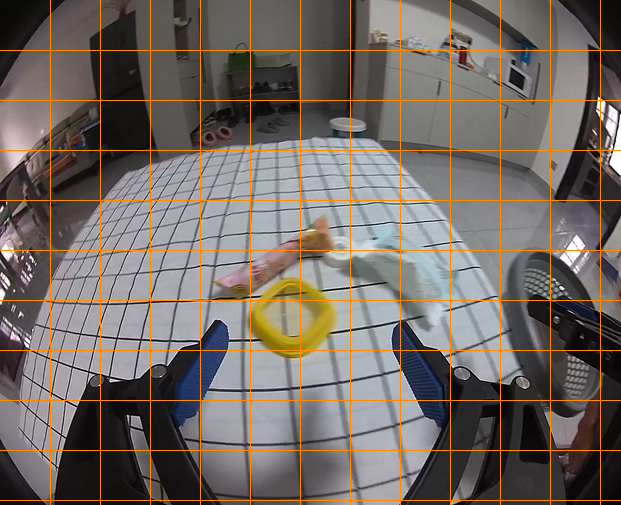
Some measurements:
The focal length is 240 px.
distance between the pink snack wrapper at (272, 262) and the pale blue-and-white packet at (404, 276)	12.8 cm
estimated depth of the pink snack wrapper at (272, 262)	22.3 cm
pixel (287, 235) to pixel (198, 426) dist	23.3 cm
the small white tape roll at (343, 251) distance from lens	26.1 cm
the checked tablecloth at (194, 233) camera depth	29.8 cm
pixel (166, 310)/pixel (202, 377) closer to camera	pixel (202, 377)
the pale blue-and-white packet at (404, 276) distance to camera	21.8 cm
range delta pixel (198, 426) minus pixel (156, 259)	-12.5 cm
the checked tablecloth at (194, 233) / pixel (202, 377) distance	26.2 cm
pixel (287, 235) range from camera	29.4 cm
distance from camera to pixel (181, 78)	129.0 cm
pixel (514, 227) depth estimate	103.5 cm
